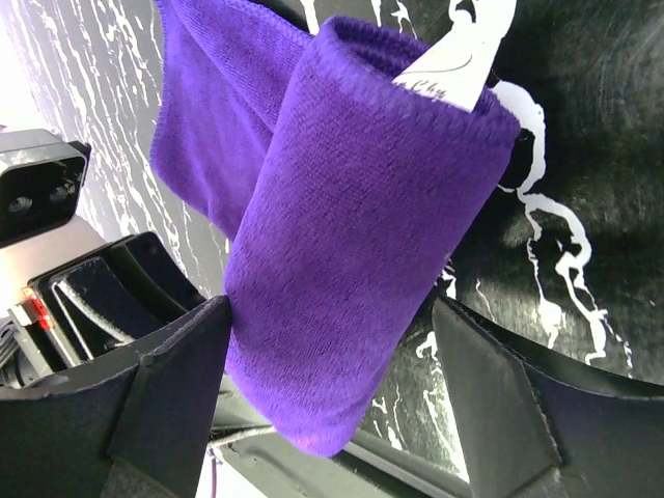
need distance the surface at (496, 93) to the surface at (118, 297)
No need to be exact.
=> 7 inches
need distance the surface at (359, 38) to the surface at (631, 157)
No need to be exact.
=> 3 inches
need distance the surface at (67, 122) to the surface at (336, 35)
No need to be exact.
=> 22 inches
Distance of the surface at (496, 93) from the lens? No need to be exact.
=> 5 inches
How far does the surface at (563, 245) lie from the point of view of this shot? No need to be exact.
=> 5 inches
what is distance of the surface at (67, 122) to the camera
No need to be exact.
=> 20 inches
